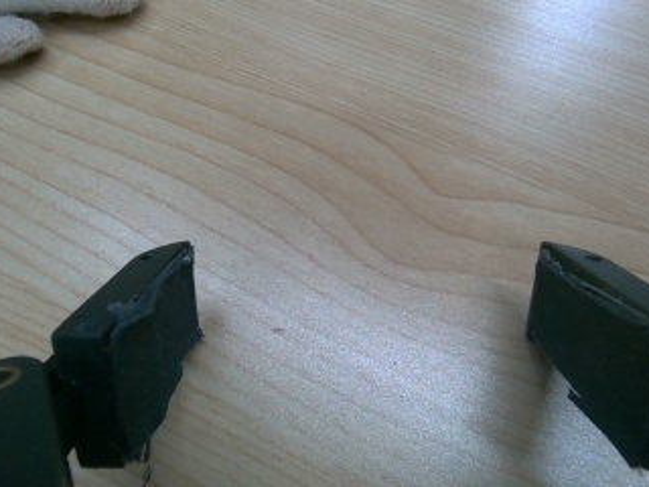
The z-distance from the camera to point (613,29) is 16 centimeters.
The z-distance from the camera to point (390,319) is 11 centimeters.
The z-distance from the camera to point (532,350) is 10 centimeters.
The z-distance from the camera to point (479,459) is 9 centimeters.
The z-distance from the camera to point (321,120) is 14 centimeters.
